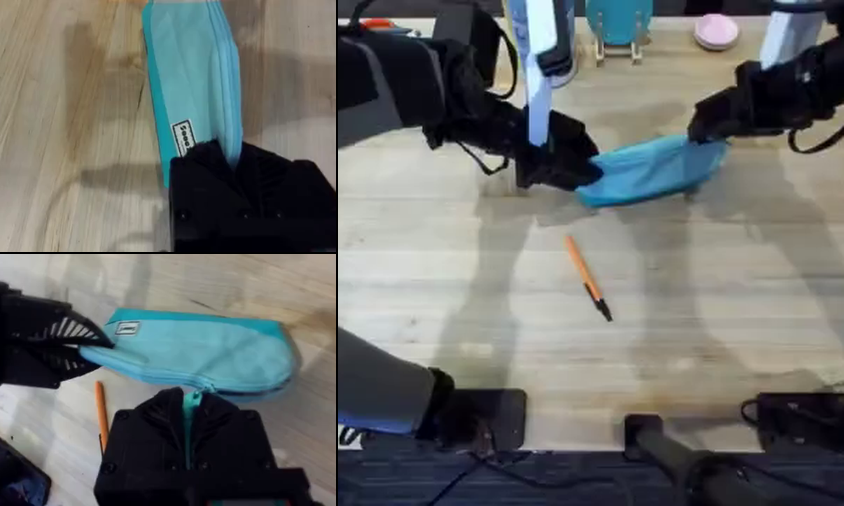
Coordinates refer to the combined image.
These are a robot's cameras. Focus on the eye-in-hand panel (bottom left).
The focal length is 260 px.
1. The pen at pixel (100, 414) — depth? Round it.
Looking through the camera, the pen at pixel (100, 414) is about 39 cm away.
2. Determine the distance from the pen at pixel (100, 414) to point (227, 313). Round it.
The 3D distance between the pen at pixel (100, 414) and point (227, 313) comes to 24 cm.
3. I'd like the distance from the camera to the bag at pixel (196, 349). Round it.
The camera depth at the bag at pixel (196, 349) is 24 cm.
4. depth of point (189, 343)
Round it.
The camera is separated from point (189, 343) by 25 cm.
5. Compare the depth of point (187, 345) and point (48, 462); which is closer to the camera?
Between point (48, 462) and point (187, 345), the nearer to the camera turns out to be point (187, 345).
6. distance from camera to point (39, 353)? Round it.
The camera depth at point (39, 353) is 26 cm.
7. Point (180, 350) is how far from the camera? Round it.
Measured from the camera, point (180, 350) is 25 cm away.
